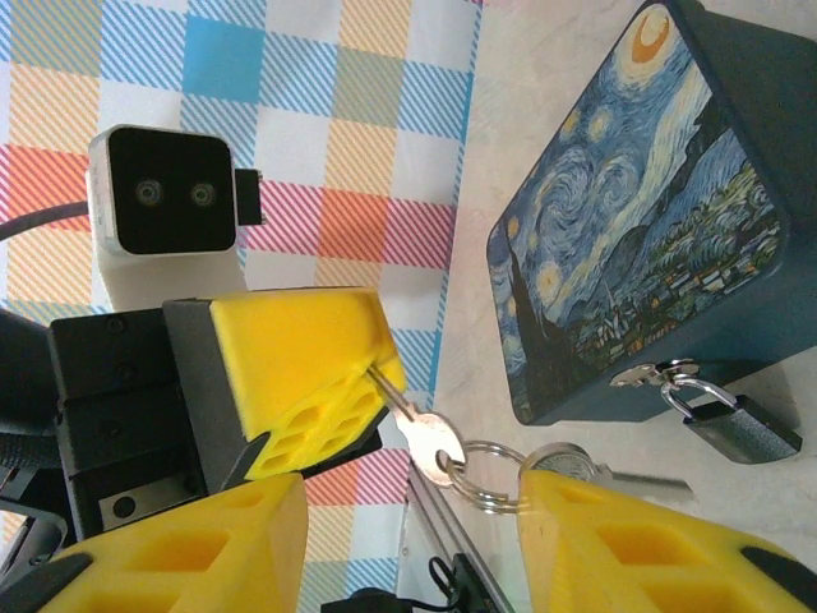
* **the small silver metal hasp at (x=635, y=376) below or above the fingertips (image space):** above
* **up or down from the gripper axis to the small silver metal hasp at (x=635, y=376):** down
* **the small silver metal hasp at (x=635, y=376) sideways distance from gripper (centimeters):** right: 9
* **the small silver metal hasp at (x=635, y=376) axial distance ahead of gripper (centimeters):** 10
